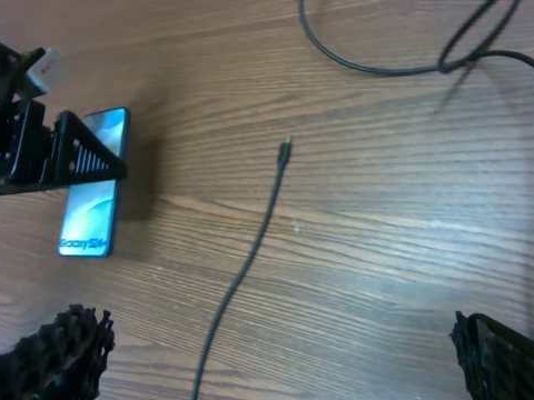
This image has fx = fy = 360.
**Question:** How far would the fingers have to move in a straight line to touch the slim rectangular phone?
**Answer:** 338 millimetres

